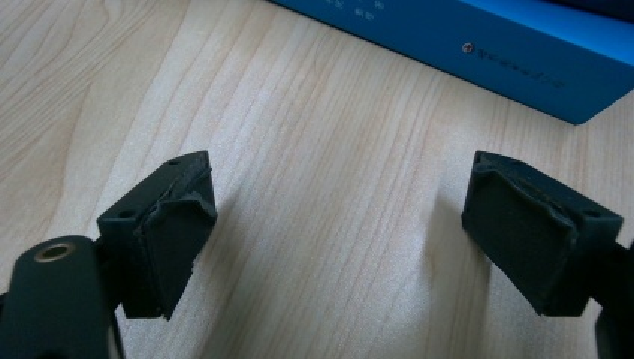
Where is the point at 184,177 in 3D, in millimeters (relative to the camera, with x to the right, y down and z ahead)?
(-31, 0, 76)

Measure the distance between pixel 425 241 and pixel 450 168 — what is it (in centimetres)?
2.7

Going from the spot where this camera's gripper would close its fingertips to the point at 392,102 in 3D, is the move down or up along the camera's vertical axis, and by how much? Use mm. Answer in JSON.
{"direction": "up", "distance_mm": 35}

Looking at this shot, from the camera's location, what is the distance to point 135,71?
124 mm

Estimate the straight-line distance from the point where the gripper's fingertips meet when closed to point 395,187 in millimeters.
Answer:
18

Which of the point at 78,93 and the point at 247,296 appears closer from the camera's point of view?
the point at 247,296

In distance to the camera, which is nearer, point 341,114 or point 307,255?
point 307,255

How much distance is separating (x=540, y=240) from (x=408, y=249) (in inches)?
1.43

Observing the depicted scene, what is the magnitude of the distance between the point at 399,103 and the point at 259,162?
55mm

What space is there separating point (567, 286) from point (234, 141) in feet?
0.32

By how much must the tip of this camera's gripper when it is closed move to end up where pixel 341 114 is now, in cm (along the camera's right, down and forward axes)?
(-0.1, -3.0, 0.3)

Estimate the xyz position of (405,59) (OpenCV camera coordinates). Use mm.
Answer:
(36, -47, 127)

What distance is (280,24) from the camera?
0.14 metres

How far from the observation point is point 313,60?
0.13 metres

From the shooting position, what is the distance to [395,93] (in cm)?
12.0

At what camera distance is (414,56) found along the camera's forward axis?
0.12 m

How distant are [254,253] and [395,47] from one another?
0.307 feet

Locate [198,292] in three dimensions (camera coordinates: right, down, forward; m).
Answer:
(-0.033, 0.032, 0.091)

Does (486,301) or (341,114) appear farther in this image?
(341,114)

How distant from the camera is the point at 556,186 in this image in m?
0.07

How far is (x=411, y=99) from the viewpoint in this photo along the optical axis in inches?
4.68

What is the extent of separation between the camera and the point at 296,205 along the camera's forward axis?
101mm

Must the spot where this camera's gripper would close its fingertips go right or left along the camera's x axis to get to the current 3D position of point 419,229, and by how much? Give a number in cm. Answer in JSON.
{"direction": "right", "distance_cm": 2.1}

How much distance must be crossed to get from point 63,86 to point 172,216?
0.305 ft

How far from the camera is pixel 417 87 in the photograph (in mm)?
121
